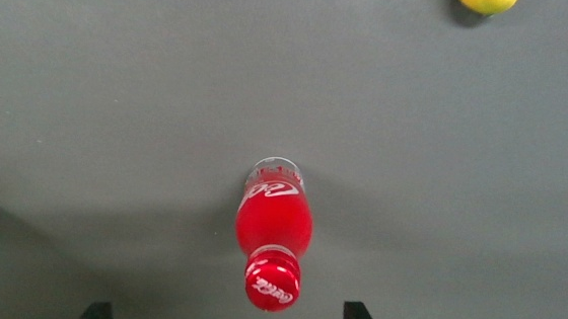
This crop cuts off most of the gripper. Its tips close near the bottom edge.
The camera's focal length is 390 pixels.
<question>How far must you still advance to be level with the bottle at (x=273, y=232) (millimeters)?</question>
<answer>About 60 mm</answer>
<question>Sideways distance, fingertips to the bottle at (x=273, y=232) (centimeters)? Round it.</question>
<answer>Right 2 cm</answer>
